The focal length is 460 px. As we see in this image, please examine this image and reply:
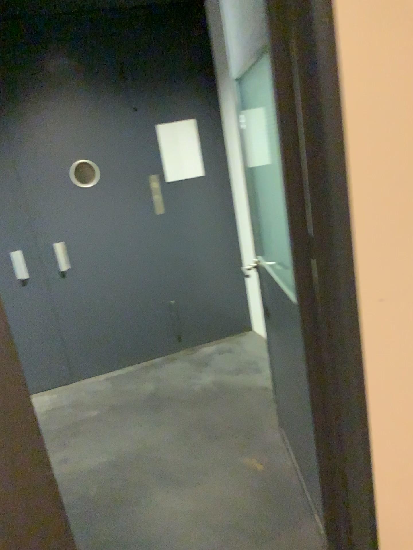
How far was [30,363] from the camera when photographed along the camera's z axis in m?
3.51

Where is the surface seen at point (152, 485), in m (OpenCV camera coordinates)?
(-0.26, 1.09, 2.30)

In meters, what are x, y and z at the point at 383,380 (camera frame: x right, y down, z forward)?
(0.53, 0.33, 1.38)

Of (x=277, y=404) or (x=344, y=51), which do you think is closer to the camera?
(x=344, y=51)

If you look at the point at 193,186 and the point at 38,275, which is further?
the point at 193,186

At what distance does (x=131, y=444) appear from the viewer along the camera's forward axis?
2.65 metres

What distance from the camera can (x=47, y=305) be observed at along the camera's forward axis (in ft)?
11.3

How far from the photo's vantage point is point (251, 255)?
377cm

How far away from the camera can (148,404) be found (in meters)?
3.07

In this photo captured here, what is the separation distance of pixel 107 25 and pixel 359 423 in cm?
302

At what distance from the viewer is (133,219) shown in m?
3.52

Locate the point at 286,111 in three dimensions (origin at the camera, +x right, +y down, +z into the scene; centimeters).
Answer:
(23, -44, 128)

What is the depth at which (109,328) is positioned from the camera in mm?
3637

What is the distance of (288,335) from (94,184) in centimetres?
218

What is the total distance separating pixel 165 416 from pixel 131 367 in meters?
0.87

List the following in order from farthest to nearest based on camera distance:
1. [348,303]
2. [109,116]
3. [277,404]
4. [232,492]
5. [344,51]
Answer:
[109,116] > [232,492] > [277,404] > [348,303] > [344,51]

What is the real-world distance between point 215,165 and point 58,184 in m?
1.21

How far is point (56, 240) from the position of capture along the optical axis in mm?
3365

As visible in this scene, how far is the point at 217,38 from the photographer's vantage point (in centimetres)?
204

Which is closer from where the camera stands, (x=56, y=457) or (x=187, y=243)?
(x=56, y=457)

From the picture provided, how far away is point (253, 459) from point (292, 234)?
145cm

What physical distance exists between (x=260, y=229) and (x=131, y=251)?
105 centimetres

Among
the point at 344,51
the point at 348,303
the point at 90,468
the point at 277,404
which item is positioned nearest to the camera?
the point at 344,51
